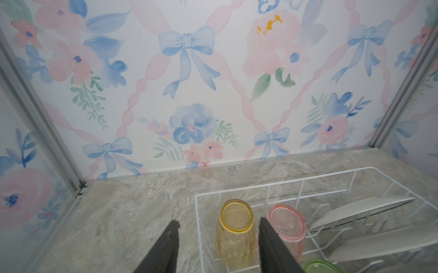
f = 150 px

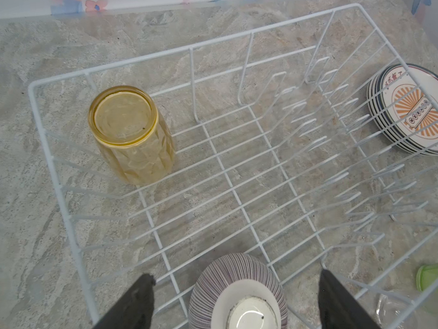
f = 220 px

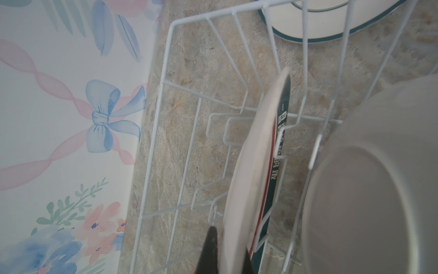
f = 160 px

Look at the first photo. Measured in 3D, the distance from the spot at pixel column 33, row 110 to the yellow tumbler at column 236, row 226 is 54 cm.
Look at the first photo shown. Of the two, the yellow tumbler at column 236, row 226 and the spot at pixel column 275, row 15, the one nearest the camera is the yellow tumbler at column 236, row 226.
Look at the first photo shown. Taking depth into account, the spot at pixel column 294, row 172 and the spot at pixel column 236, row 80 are 35 cm apart.
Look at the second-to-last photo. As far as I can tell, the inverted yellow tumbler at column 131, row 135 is 21 cm from the camera.
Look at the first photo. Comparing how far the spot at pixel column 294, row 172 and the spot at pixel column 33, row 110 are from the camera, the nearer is the spot at pixel column 33, row 110.
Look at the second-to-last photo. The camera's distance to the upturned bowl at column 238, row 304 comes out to 20 cm.
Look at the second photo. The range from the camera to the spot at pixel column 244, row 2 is 45 cm.
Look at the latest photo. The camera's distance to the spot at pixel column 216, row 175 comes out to 26 cm.
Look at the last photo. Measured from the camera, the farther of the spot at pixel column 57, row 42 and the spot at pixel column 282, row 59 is the spot at pixel column 57, row 42.
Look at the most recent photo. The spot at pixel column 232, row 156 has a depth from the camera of 25 cm.
